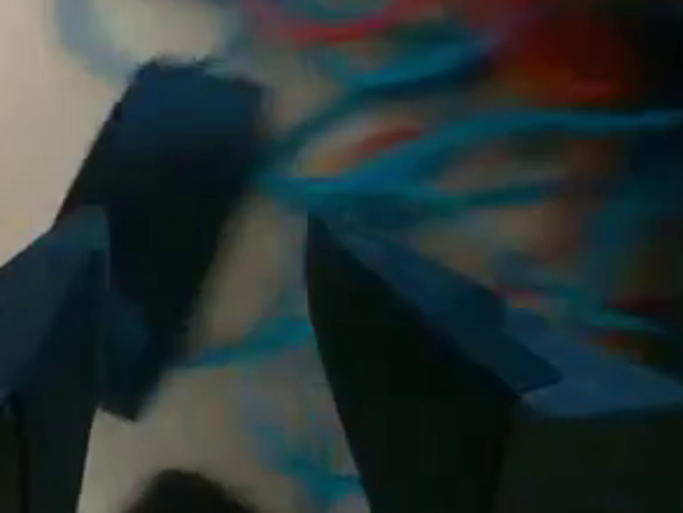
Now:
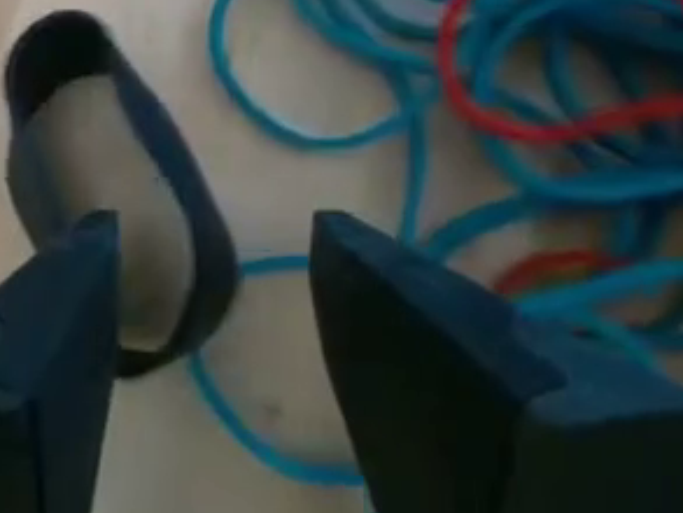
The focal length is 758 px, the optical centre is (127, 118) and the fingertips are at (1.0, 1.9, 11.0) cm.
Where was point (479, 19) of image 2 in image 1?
out of view
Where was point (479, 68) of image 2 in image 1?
out of view
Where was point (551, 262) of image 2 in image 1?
[381, 143]
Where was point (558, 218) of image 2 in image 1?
[380, 102]
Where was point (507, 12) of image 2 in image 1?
out of view
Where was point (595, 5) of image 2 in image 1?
out of view
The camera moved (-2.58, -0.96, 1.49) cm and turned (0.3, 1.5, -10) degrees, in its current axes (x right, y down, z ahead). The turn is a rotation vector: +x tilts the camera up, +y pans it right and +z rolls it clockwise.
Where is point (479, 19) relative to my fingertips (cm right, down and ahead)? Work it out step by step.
In image 1: out of view, so can't triangulate
Estimated depth ≈ 11.7 cm
Right of the camera = (x − centre x) × depth ÷ focal length = (479 − 127) × 11.7 ÷ 758 = 5.4 cm
Down from the camera = (y − centre y) × depth ÷ focal length = (19 − 118) × 11.7 ÷ 758 = -1.5 cm
From the fingertips = (right, down, depth) − fingertips = (5.4, -1.5, 11.7) − (1.0, 1.9, 11.0) = (4.4, -3.4, 0.7) cm
Between the fingers? no
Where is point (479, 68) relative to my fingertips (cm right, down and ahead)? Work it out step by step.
In image 1: out of view, so can't triangulate
Estimated depth ≈ 11.5 cm
Right of the camera = (x − centre x) × depth ÷ focal length = (479 − 127) × 11.5 ÷ 758 = 5.3 cm
Down from the camera = (y − centre y) × depth ÷ focal length = (68 − 118) × 11.5 ÷ 758 = -0.8 cm
From the fingertips = (right, down, depth) − fingertips = (5.3, -0.8, 11.5) − (1.0, 1.9, 11.0) = (4.3, -2.7, 0.5) cm
Between the fingers? no
